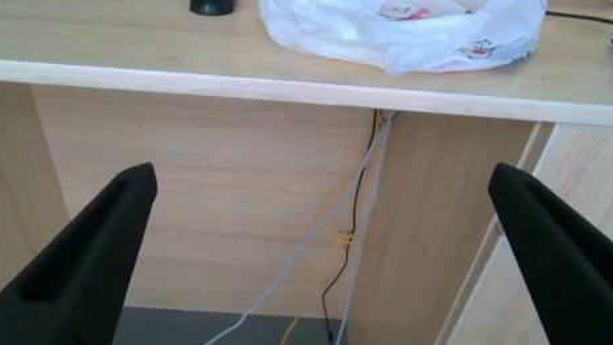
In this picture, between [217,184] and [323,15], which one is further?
[217,184]

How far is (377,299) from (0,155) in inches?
31.26

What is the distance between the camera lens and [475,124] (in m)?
0.524

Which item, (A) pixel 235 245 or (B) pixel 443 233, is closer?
(B) pixel 443 233

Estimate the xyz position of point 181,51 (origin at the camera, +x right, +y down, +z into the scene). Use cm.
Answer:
(-11.7, -11.3, 41.0)

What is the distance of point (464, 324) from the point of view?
1.794 ft

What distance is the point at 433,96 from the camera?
1.254 ft

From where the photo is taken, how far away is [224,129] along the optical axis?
0.920 meters

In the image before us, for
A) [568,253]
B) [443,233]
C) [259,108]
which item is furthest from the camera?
[259,108]

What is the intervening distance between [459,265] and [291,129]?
480mm

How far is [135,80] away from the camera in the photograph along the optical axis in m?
0.370

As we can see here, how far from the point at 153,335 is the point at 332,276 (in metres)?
0.527

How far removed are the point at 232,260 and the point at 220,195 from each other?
0.722ft

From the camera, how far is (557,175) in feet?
1.389

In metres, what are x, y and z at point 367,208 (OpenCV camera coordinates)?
(0.138, 0.084, 1.004)

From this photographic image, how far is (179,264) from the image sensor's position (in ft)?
3.817

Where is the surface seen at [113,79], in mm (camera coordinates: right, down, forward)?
(-165, -79, 370)

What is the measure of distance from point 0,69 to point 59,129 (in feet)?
2.046

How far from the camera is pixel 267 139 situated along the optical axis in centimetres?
93.0

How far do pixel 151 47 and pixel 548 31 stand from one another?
0.468m

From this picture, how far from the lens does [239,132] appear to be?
0.921m

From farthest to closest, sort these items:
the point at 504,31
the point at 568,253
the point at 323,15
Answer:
the point at 504,31, the point at 323,15, the point at 568,253

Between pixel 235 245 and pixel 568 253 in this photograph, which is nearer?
pixel 568 253
